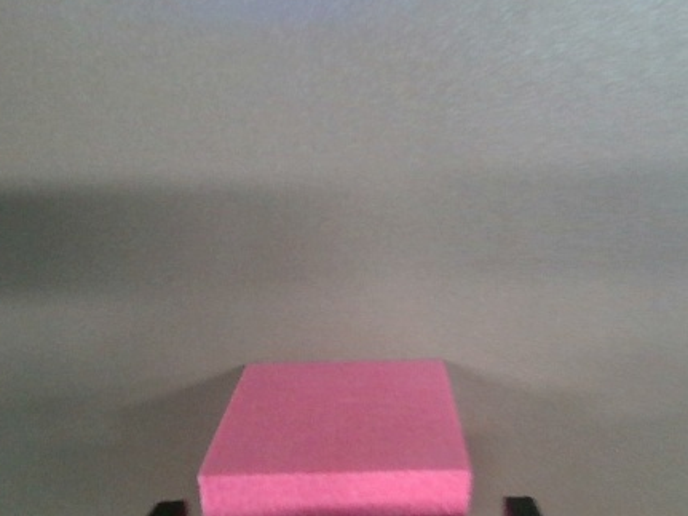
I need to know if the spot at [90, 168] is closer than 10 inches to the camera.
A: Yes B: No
A: Yes
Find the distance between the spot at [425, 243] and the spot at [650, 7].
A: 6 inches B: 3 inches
B: 3 inches
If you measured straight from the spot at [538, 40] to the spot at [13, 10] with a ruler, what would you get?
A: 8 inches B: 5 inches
B: 5 inches
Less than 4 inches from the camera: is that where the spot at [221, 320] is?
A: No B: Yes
A: No
